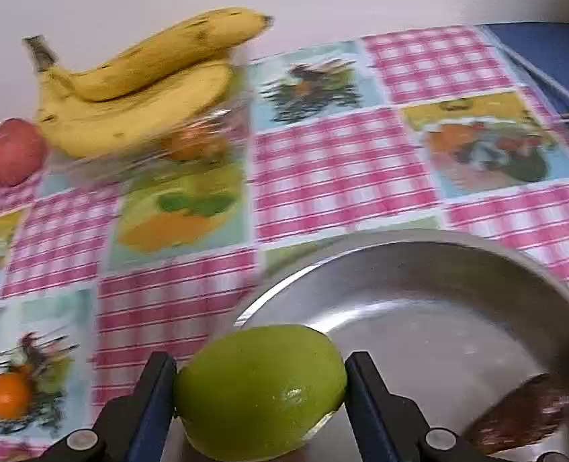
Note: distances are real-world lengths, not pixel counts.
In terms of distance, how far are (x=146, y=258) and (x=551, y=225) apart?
277mm

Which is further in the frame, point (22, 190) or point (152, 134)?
point (22, 190)

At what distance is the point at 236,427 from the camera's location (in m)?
0.10

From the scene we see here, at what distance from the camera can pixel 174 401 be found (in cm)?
10.9

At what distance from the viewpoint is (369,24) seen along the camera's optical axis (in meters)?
0.39

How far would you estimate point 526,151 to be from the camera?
0.26 meters

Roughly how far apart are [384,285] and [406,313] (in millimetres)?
20

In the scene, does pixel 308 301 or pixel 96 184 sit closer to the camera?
pixel 308 301

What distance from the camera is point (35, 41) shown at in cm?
28.4

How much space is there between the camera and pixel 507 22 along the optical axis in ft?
1.25

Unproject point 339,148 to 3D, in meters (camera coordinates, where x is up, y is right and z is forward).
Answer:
(0.063, 0.042, 0.308)

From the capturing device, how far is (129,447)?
2.85 inches

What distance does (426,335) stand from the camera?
212 mm

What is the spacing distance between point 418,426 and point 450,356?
13.7 cm

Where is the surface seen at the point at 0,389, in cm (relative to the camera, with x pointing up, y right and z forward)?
(-10.7, -19.4, 21.8)

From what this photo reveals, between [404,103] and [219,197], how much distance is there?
175 mm

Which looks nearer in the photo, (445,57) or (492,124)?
(492,124)
